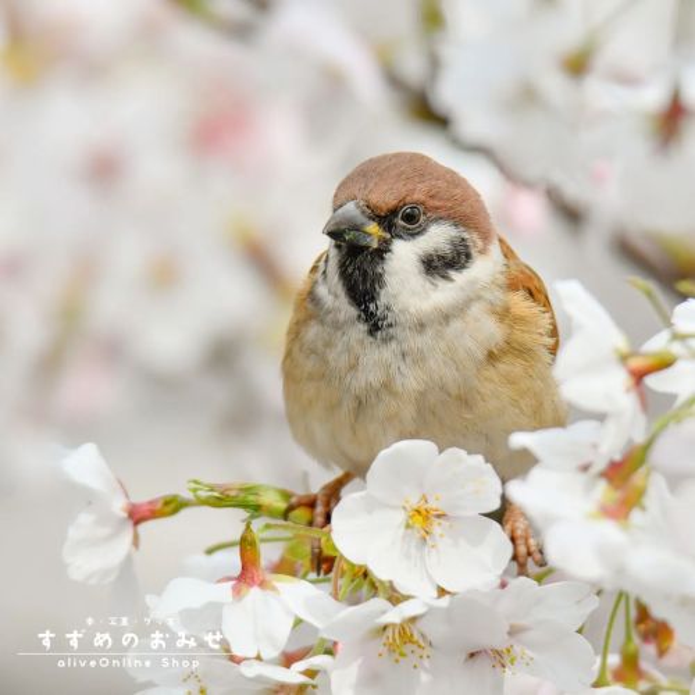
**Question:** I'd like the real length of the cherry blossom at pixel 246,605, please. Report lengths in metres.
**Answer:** 0.040 m.

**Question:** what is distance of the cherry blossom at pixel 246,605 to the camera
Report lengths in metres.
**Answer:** It's about 0.454 m away.

